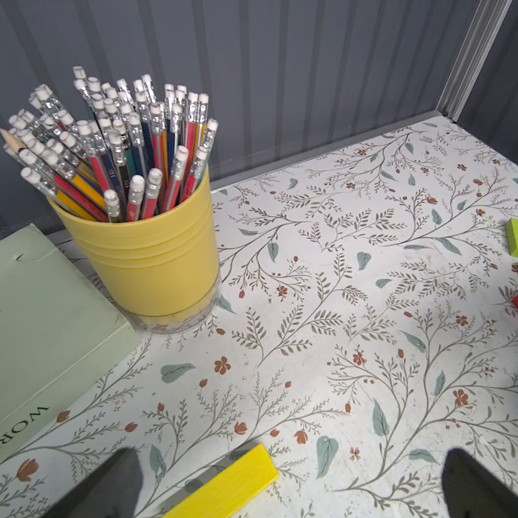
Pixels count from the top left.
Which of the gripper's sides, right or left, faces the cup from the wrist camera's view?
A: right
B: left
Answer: B
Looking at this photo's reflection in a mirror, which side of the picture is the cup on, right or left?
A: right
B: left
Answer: A
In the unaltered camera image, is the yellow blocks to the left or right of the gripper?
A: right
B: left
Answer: B
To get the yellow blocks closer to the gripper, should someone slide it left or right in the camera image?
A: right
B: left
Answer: A
